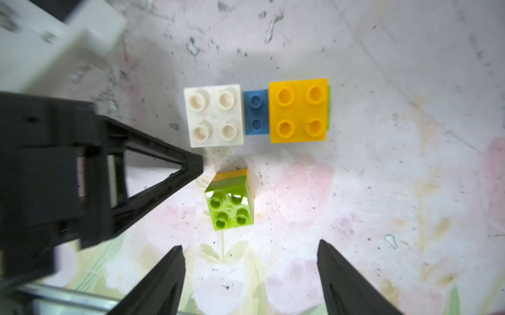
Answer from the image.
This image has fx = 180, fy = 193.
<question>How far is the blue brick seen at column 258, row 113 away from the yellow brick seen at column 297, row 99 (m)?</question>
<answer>approx. 0.028 metres</answer>
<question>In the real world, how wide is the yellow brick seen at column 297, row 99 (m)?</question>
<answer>approx. 0.031 metres</answer>
